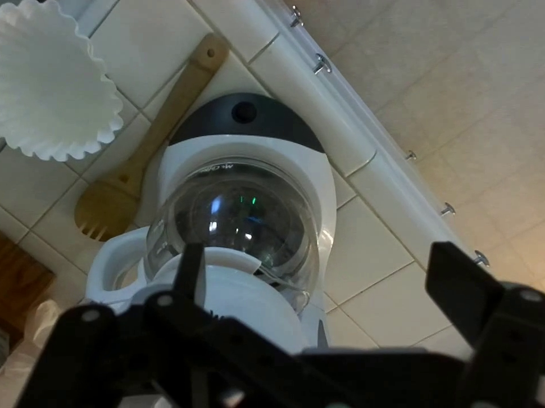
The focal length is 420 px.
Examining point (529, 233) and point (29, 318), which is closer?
point (29, 318)

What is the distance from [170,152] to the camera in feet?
1.36

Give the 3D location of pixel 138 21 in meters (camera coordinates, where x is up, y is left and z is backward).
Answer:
(0.175, 0.129, -0.391)

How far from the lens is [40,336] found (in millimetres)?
549

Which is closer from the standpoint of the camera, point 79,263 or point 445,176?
point 79,263

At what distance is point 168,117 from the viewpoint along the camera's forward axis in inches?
16.67

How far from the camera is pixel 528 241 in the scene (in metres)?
1.61

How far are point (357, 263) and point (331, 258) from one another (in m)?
0.03

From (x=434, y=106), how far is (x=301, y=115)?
1.10 meters

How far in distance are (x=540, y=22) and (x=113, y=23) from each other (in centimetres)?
132.3

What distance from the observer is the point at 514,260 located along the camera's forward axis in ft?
5.43

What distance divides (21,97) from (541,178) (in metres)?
1.60

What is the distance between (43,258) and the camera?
527 millimetres

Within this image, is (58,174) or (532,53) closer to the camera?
(58,174)

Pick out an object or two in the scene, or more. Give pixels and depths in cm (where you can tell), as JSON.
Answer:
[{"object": "glass jug", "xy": [241, 218]}, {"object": "tiled counter", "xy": [375, 249], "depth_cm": 49.7}, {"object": "wooden spoon", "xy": [150, 141], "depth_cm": 43.7}, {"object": "fluted paper filter", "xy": [42, 84], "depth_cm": 37.0}]

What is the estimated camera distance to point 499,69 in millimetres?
1332

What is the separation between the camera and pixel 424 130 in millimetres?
1423

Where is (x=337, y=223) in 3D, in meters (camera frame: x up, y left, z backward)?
(-0.023, -0.073, -0.483)
